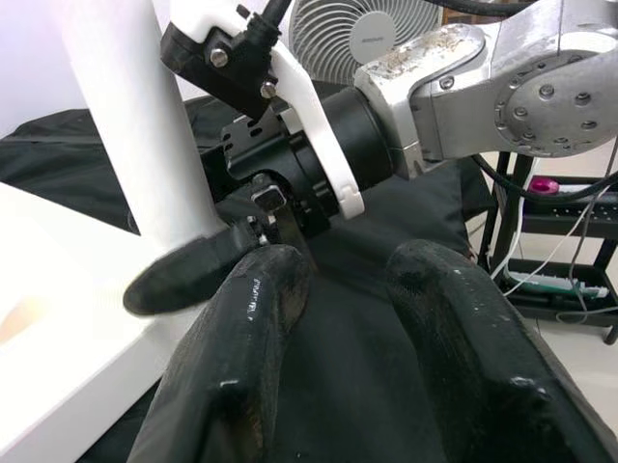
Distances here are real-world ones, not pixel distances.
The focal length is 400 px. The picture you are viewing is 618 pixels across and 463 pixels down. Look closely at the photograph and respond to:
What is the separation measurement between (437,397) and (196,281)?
0.348 feet

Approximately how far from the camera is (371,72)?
0.560 ft

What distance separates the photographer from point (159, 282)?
0.506 feet

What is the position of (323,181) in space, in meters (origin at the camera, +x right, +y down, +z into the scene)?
(0.004, -0.022, 0.165)

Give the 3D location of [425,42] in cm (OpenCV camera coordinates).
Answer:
(4.8, -8.3, 17.1)

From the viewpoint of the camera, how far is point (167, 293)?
0.15 m

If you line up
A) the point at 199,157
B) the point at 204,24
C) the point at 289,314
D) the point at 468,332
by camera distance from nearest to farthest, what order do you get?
the point at 468,332, the point at 289,314, the point at 204,24, the point at 199,157

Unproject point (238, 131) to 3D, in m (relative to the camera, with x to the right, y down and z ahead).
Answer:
(-0.034, -0.047, 0.180)

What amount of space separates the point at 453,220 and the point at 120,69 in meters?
0.27

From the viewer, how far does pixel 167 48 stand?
0.14 metres

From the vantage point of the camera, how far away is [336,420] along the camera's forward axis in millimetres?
197

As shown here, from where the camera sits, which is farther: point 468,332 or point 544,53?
point 544,53

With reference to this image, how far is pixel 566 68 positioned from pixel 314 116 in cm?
9.5

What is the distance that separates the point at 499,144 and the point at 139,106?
0.509 feet

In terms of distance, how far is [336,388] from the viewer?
210 mm

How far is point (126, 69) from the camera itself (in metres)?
0.16

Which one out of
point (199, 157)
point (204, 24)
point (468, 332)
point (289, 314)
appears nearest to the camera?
point (468, 332)

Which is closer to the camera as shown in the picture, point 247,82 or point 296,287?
point 296,287

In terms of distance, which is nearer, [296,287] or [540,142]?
[296,287]

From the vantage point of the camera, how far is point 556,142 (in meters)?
0.17

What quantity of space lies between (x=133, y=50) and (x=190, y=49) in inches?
1.44

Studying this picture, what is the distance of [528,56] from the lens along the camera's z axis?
149 millimetres

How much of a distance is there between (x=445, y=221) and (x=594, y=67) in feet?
0.62
